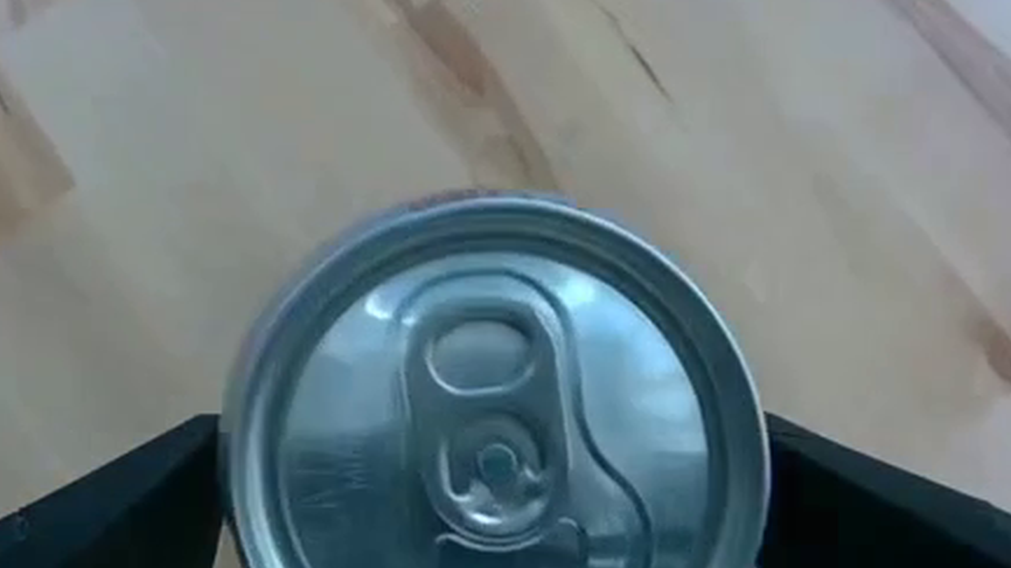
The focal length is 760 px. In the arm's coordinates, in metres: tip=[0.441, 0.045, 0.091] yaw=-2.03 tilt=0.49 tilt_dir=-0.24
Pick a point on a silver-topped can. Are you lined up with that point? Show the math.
Silver-topped can: pixel (498, 461)
Spot straight below the gripper: (492, 458)
Error right in the image ≈ 0.001 m
Error up in the image ≈ 0.000 m
Image right, in the arm's axes = (cos(yaw), sin(yaw)) = (cos(-2.03), sin(-2.03)) = (-0.443, -0.896)
Image up, in the arm's axes = (-sin(yaw), cos(yaw)) = (0.896, -0.443)
Move = error right × image right + error up × image up = 0.001 × (-0.443, -0.896) + 0.000 × (0.896, -0.443) = (0.000, -0.001) m
Target = tip + move = (0.441, 0.045) + (0.000, -0.001) = (0.441, 0.044) m
Length of the move = √(0.000² + (-0.001)²) = 0.001 m
Lined up (within 0.02 m)? 0.001 < 0.02, so yes
